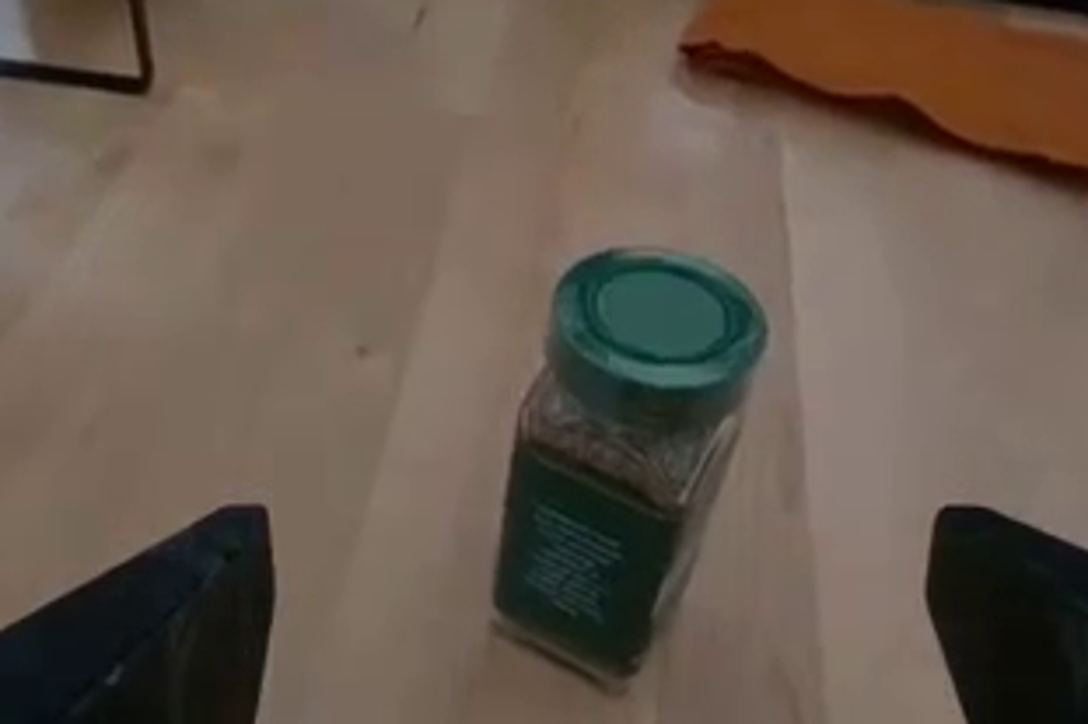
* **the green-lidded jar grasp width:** 44 millimetres.
